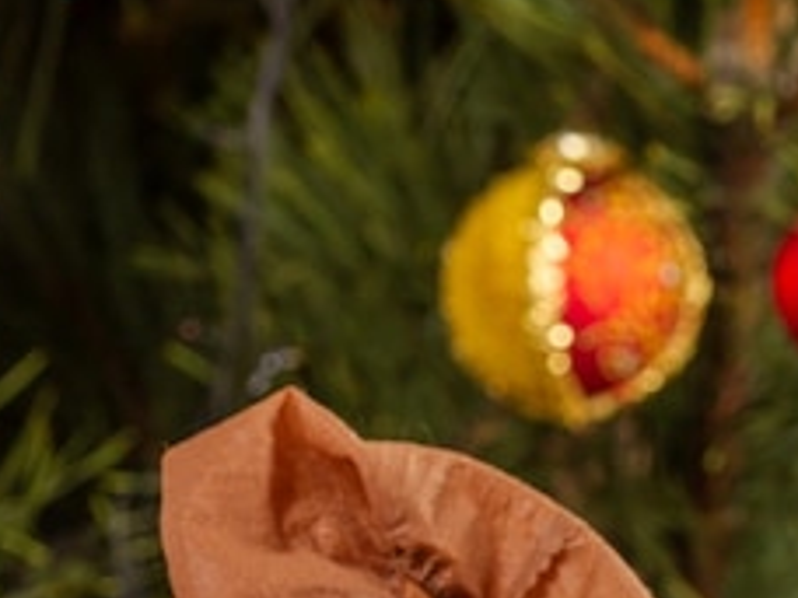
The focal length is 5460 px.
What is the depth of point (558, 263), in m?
2.548
